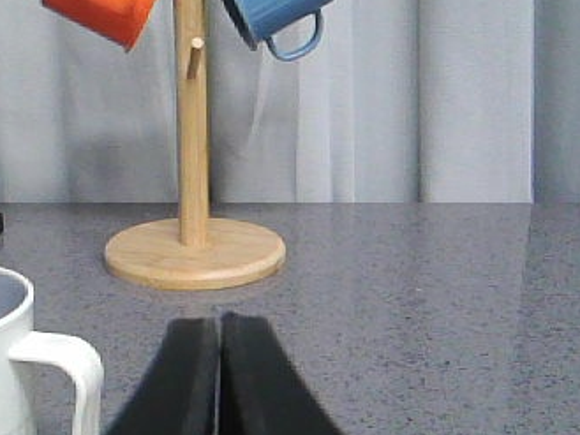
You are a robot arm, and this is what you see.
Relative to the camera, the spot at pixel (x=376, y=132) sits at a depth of 80.2 cm.
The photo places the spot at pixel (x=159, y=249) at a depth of 63.8 cm.
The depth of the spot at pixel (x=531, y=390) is 46.5 cm.
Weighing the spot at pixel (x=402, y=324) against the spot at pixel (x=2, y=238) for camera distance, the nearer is the spot at pixel (x=402, y=324).
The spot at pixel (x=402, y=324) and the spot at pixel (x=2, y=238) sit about 33.4 cm from each other.
